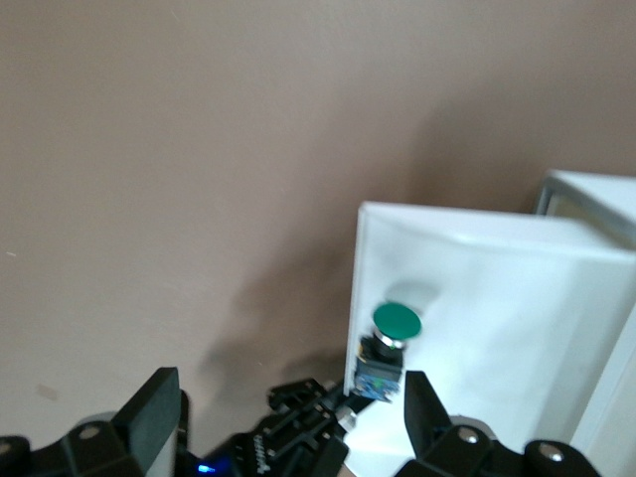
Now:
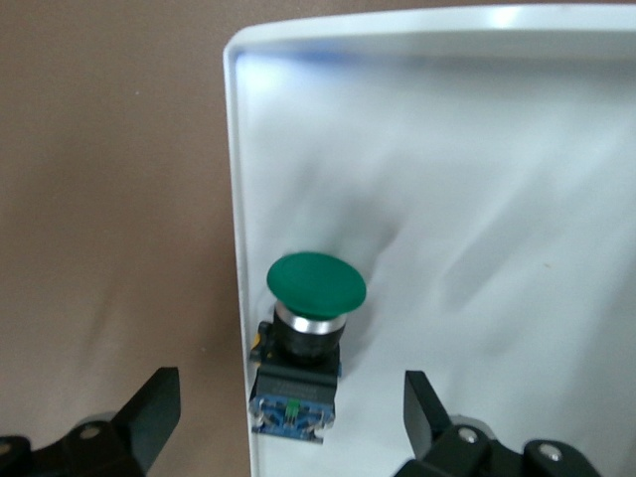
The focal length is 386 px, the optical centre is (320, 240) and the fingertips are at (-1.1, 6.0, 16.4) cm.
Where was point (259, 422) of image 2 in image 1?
[358, 388]
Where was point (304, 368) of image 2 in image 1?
[385, 362]
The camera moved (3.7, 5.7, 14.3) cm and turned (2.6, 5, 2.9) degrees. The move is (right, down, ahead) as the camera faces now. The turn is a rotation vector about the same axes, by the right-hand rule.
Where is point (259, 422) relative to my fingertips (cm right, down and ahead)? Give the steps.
Same point in image 1: (358, 388)
Lens distortion: small
Without the rotation = (358, 388) rotated by (-2.6, -5, -2.9) degrees = (333, 406)
Disparity in x = 333 − 259 = 74 px
Pixels from centre = 333 − 320 = 13 px
Depth = (focal length × move right − pixels from centre × move ahead) ÷ disparity = (386 × 3.7 − 13 × 14.3) ÷ 74 = (1428.2 − 185.9) ÷ 74 = 1242.3 ÷ 74 = 16.8 cm
Right of the camera = (x − centre x) × depth ÷ focal length = (259 − 320) × 16.8 ÷ 386 = -2.7 cm
Down from the camera = (y − centre y) × depth ÷ focal length = (422 − 240) × 16.8 ÷ 386 = 7.9 cm
From the fingertips = (right, down, depth) − fingertips = (-2.7, 7.9, 16.8) − (-1.1, 6.0, 16.4) = (-1.6, 1.9, 0.4) cm
Is that point where the fingertips would close? no
